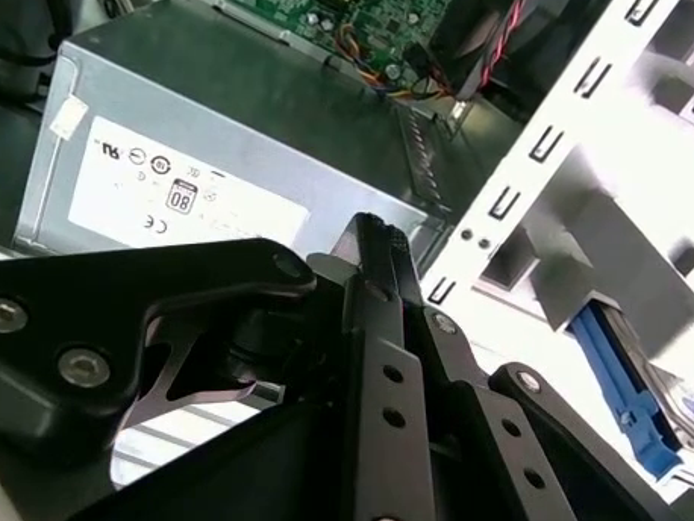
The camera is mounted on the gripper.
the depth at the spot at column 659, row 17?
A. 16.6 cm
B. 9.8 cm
A
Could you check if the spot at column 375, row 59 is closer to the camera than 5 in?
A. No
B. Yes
A
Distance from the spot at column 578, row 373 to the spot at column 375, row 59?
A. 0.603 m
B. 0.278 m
B
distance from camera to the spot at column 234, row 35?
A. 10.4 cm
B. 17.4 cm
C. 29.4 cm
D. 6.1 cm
C
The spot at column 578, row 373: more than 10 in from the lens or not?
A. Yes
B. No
A
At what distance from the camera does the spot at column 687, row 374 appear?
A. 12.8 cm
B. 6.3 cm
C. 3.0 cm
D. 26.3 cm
D
